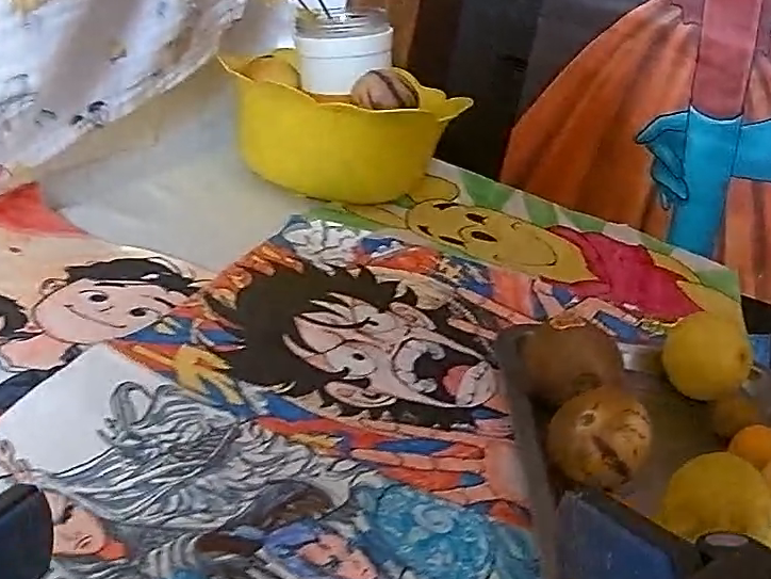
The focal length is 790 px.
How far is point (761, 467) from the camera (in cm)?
35.7
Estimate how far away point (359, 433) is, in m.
0.371
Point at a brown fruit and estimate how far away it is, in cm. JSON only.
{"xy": [570, 359], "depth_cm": 40.3}
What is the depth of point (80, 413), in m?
0.331
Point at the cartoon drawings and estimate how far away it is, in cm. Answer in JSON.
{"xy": [107, 393], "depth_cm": 34.8}
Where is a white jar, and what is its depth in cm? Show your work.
Pixel: (343, 50)
Edge pixels: (295, 48), (390, 55)
Size in pixels = √((390 - 295)² + (55 - 48)²) = 95 px
Real size ≈ 7.7 cm
Distance from the camera = focal length × real size / size in pixels = 790 × 7.7 / 95 = 64.0 cm
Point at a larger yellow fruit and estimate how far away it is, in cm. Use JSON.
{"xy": [719, 500], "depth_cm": 28.0}
